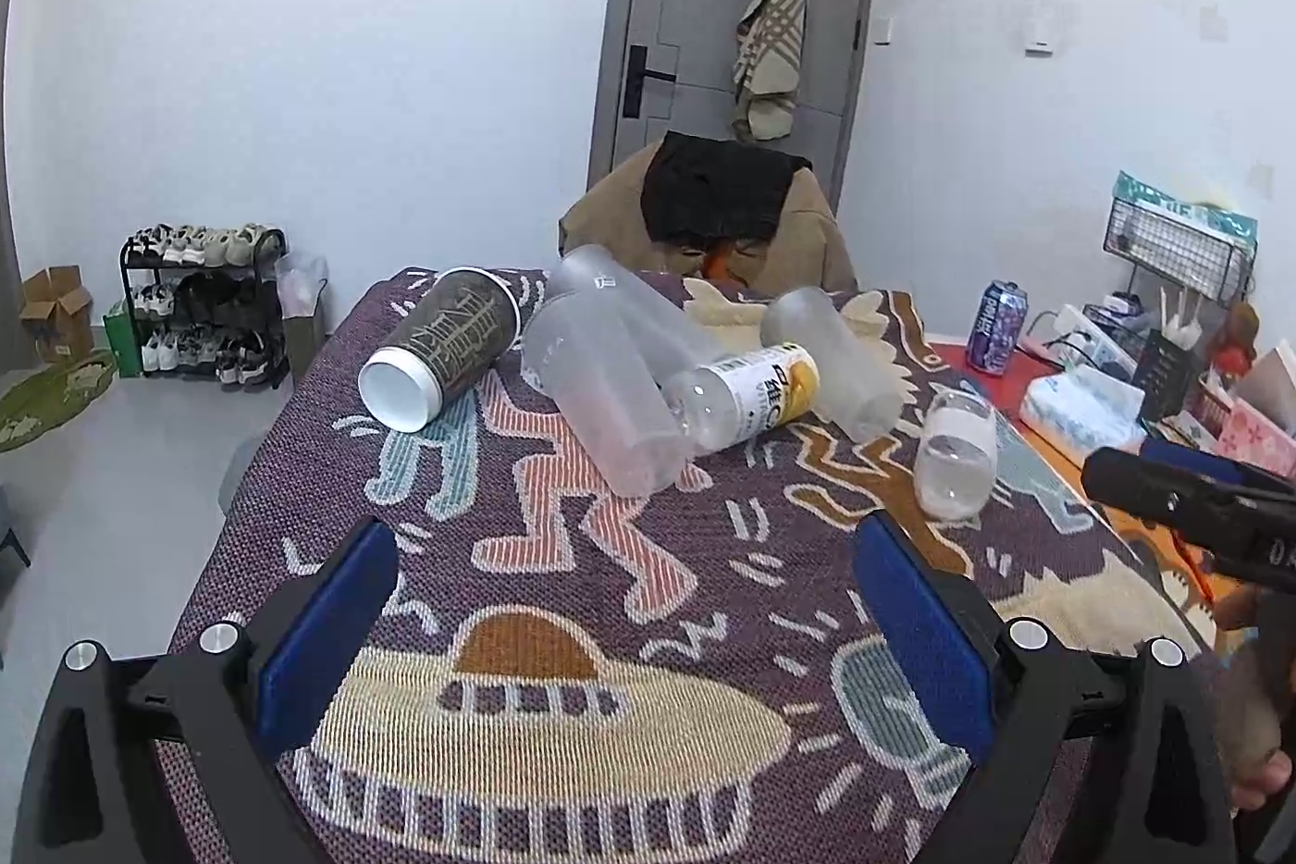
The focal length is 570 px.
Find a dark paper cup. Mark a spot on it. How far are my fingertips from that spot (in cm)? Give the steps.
Where the fingertips would meet: pixel (621, 507), depth ~ 13.1 cm
Dark paper cup: pixel (461, 327), depth ~ 41.3 cm
Ahead = object depth - fingertip depth = 41.3 - 13.1 = 28.2 cm
Right of the fingertips ~ -12.0 cm
Down from the fingertips ~ -5.8 cm
Distance = sqrt(ahead**2 + right**2 + down**2) = sqrt(28.2**2 + (-12.0)**2 + (-5.8)**2) = 31.2 cm
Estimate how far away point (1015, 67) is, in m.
0.998
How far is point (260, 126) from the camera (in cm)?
148.2
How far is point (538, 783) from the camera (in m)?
0.184
